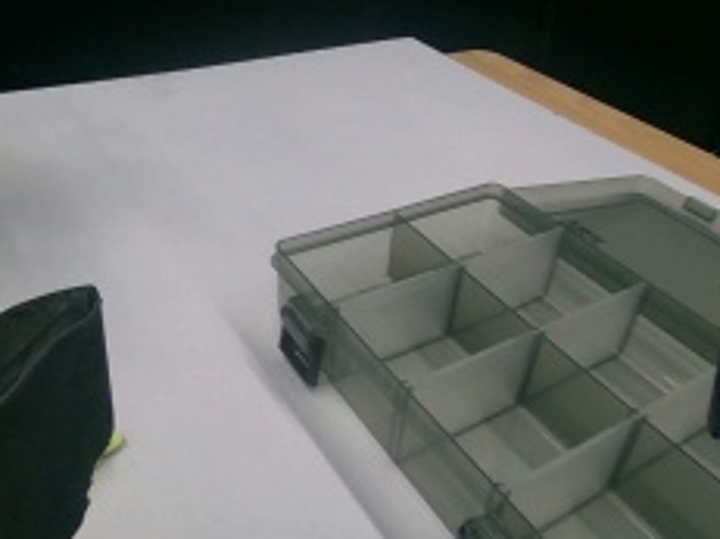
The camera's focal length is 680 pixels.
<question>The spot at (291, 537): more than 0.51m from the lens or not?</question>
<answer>No</answer>
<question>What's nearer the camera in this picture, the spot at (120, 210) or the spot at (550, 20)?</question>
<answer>The spot at (120, 210)</answer>
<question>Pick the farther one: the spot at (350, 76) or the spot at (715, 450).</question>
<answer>The spot at (350, 76)</answer>
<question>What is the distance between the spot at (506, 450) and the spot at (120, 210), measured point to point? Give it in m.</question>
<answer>0.250m</answer>
